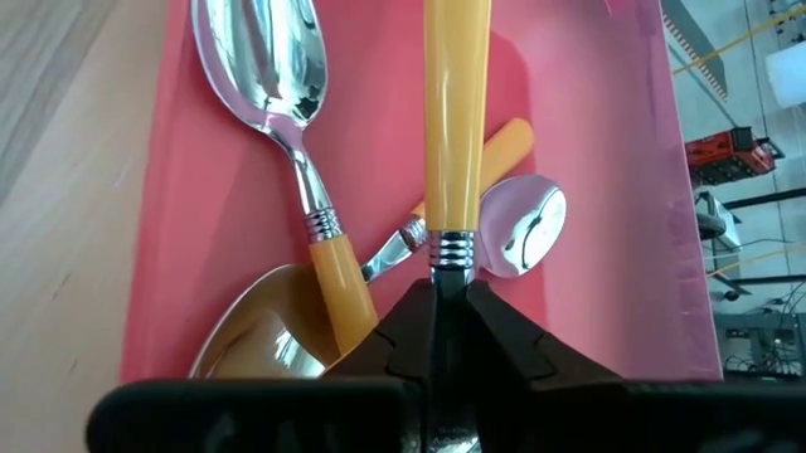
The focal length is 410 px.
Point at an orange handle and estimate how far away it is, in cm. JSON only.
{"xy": [345, 293], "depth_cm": 13.0}
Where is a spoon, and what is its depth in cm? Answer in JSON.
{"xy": [258, 35], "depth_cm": 13.2}
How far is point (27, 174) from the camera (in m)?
0.101
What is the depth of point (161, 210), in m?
0.117
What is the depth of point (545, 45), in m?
0.246
